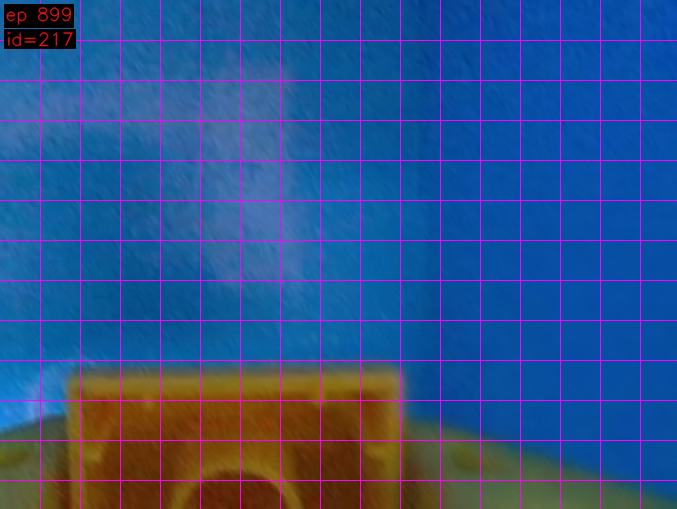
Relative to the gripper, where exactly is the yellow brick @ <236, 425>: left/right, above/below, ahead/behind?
right by 0.0 inches, up by 0.5 inches and back by 0.3 inches
